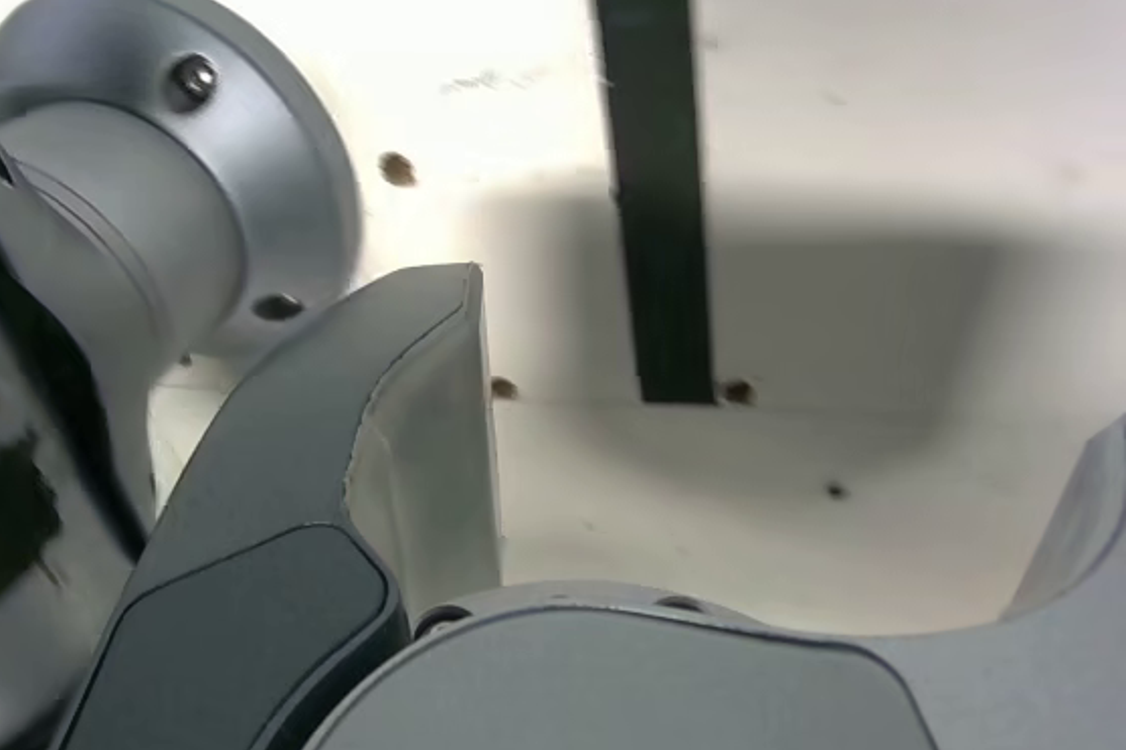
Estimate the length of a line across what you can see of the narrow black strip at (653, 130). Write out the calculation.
Physical size ~ 1.7 cm
Endpoints: (613, 133), (696, 127)
Size in pixels = sqrt((696 - 613)**2 + (133 - 127)**2) = 83 px
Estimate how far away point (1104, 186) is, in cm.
15.1
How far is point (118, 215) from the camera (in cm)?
16.1
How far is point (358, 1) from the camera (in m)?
0.171
